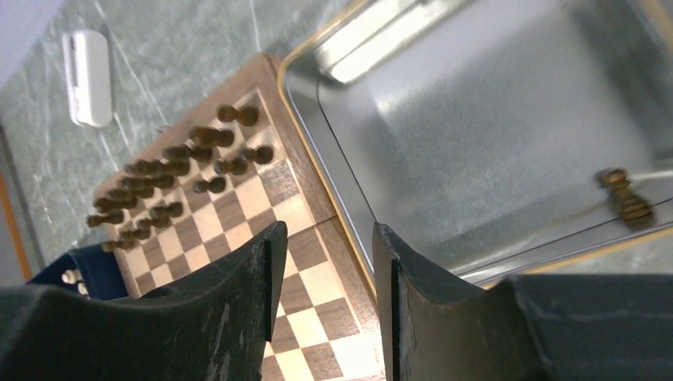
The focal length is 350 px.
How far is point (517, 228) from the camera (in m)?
0.224
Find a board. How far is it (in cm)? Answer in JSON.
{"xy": [323, 345], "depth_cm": 27.6}
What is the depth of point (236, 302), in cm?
8.2
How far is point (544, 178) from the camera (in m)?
0.214
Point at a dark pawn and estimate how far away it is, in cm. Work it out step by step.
Pixel: (246, 115)
Opposite edges: (216, 114), (257, 117)
Size in the image = √((257 − 216)² + (117 − 114)²) = 41 px
True size ≈ 3.2 cm
Distance from the camera = focal length × true size / size in the image = 350 × 3.2 / 41 = 27.3 cm
